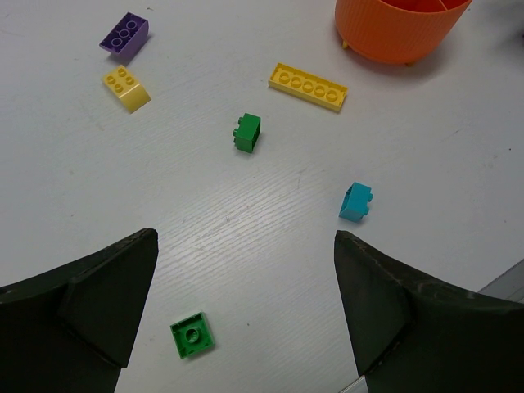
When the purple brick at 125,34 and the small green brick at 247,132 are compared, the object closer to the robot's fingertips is the small green brick.
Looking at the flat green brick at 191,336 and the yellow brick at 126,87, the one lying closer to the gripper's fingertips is the flat green brick.
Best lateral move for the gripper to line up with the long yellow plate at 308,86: right.
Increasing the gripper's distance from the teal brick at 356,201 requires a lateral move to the left.
